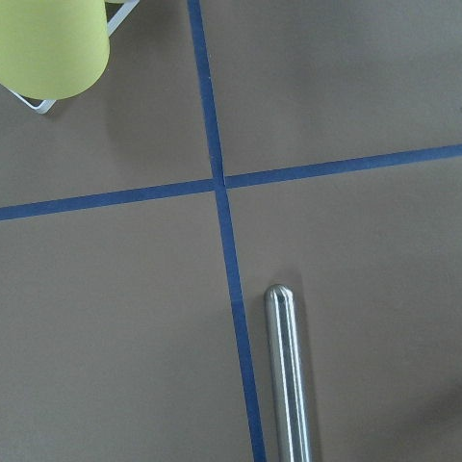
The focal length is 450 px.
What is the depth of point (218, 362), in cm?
34.7
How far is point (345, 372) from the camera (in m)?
0.353
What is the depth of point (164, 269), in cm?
34.5
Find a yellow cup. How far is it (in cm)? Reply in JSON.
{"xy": [45, 48], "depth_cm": 23.0}
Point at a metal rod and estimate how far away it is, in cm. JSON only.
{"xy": [289, 390], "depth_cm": 34.0}
